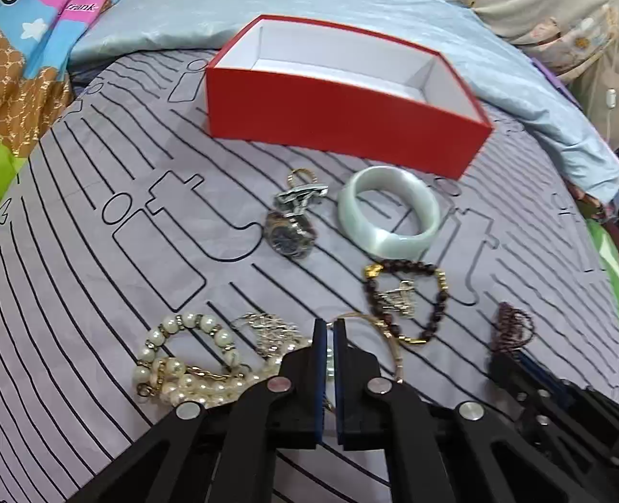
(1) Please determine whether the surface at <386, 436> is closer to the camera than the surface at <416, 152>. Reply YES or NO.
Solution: YES
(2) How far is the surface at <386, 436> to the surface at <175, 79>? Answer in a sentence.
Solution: The segment joining the surface at <386, 436> and the surface at <175, 79> has a length of 14.4 inches.
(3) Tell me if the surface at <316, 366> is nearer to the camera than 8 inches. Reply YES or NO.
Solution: YES
